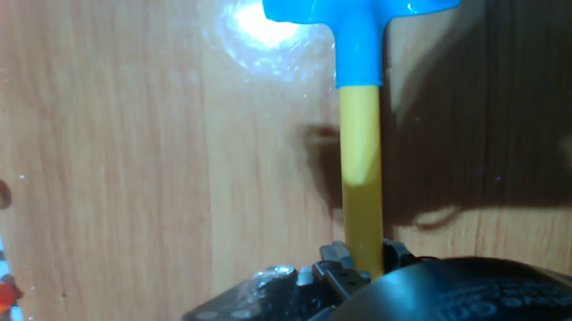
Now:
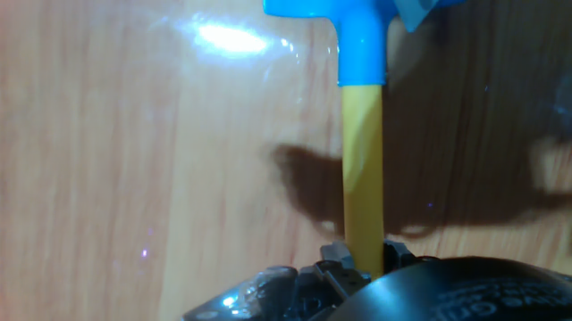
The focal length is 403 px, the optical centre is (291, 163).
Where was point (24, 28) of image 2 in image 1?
[54, 18]
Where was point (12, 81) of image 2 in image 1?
[52, 71]
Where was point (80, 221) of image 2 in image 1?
[132, 195]
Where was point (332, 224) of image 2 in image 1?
hidden
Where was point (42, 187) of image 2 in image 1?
[94, 167]
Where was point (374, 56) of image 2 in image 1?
moved
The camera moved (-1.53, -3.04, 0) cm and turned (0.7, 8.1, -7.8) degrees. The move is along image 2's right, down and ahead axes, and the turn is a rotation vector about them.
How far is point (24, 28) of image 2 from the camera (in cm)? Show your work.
Match in image 1: (54, 18)
Lens distortion: small
With the camera's turn undone = (54, 18) rotated by (-0.7, -8.1, 7.8) degrees = (-4, -28)
Shift in y = -28 - 28 = -56 px
Pixels from centre = -28 - 163 = -191 px
Depth = (focal length × move down - pixels from centre × move ahead) / shift = (403 × (-3.04) - (-191) × 0) / (-56) = (-1225.12 - 0) / (-56) = -1225.12 / (-56) = 21.9 cm
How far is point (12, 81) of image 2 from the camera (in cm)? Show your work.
Match in image 1: (52, 71)
Lens distortion: small
With the camera's turn undone = (52, 71) rotated by (-0.7, -8.1, 7.8) degrees = (-15, 29)
Shift in y = 29 - 81 = -52 px
Pixels from centre = 29 - 163 = -134 px
Depth = (focal length × move down - pixels from centre × move ahead) / shift = (403 × (-3.04) - (-134) × 0) / (-52) = (-1225.12 - 0) / (-52) = -1225.12 / (-52) = 23.6 cm
